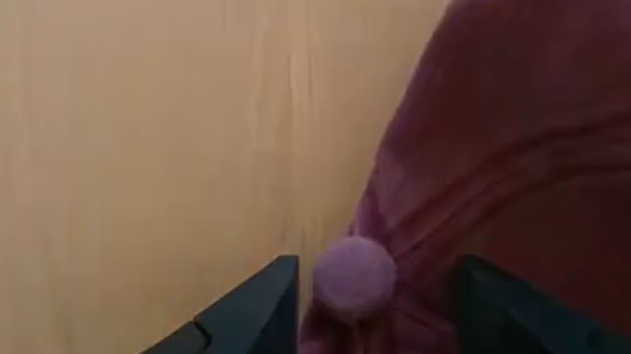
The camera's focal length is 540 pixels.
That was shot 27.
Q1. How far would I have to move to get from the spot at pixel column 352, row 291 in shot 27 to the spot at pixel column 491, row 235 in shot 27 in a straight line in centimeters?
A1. 3.0 cm

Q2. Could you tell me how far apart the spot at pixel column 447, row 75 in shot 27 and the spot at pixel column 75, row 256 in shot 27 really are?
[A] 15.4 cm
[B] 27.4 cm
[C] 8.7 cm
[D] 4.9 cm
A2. C

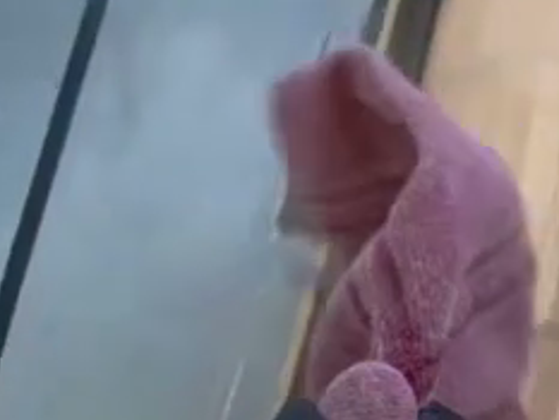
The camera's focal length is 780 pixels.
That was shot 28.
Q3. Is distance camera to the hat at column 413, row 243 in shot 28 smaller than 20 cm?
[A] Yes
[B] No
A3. A

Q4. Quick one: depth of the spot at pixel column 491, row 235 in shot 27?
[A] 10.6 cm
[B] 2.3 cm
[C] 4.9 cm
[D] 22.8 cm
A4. A

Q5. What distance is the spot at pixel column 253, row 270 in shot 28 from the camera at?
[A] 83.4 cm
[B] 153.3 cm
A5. B

